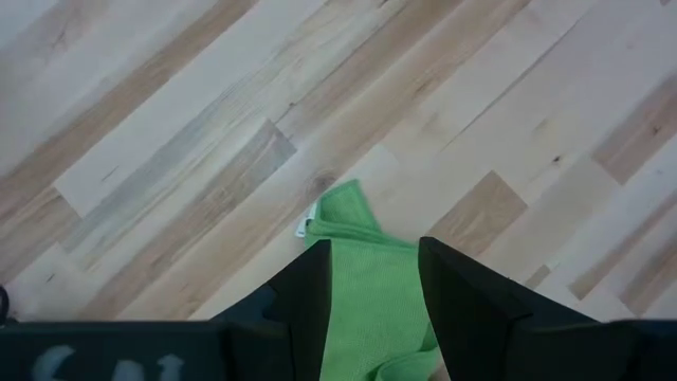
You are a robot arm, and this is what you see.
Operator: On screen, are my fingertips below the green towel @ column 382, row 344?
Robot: no
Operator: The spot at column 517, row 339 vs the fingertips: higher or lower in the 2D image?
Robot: lower
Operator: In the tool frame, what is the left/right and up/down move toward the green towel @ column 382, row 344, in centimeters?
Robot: right by 2.1 centimetres / down by 14.7 centimetres
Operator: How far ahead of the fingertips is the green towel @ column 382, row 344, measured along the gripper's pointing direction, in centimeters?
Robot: around 11.5 centimetres
